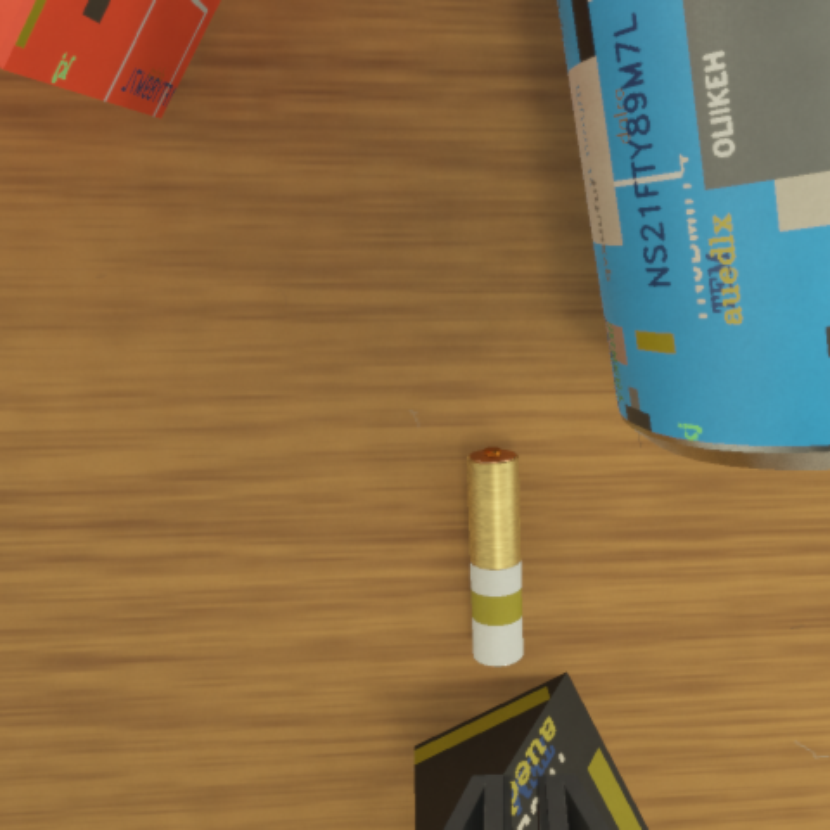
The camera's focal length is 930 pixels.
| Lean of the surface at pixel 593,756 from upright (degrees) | 37 |
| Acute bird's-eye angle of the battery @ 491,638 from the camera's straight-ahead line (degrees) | 1 |
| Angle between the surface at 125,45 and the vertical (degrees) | 0 |
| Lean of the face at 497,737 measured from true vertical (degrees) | 0 |
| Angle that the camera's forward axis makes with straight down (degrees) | 13 |
